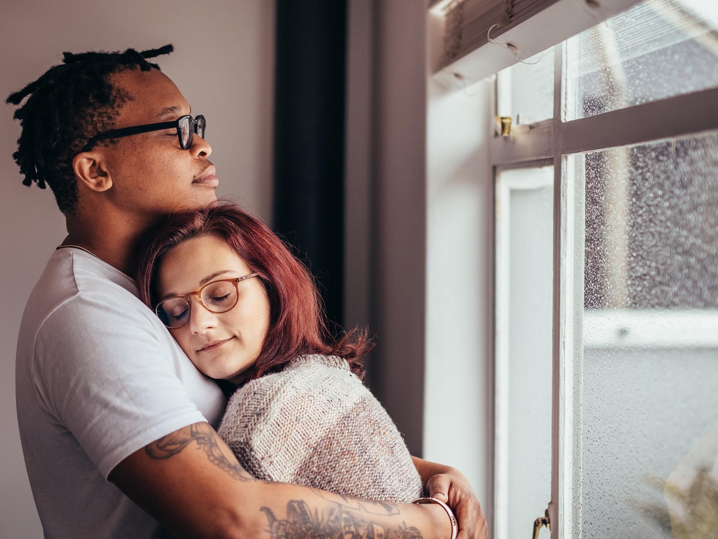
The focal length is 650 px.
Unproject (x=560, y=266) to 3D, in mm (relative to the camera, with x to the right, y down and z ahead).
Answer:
(438, -5, 1445)

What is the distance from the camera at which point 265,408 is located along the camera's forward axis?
112cm

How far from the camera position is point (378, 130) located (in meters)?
2.30

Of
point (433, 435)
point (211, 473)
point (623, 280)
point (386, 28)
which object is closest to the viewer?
point (211, 473)

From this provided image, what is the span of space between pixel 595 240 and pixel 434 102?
0.71m

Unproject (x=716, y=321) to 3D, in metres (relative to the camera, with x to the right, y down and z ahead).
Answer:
(0.54, 0.08, 1.01)

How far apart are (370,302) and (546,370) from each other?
2.63 feet

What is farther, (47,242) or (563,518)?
(47,242)

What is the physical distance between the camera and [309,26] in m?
2.36

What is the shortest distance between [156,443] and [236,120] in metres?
1.74

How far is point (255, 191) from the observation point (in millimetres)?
2507

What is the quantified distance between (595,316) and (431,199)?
2.10 feet

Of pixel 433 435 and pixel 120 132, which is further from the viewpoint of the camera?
pixel 433 435

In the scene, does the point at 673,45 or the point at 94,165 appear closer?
the point at 673,45

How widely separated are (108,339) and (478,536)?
32.4 inches

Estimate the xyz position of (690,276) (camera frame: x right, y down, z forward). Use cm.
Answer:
(53, 1, 107)

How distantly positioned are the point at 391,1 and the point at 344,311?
1.11 meters

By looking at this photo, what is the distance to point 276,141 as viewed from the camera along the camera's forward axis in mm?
2474

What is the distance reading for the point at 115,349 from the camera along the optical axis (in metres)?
1.04

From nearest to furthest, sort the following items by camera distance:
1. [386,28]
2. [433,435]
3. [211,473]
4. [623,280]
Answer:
[211,473] → [623,280] → [433,435] → [386,28]

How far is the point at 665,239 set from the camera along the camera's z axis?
114cm

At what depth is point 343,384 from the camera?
4.08 feet

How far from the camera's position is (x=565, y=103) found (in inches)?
55.5
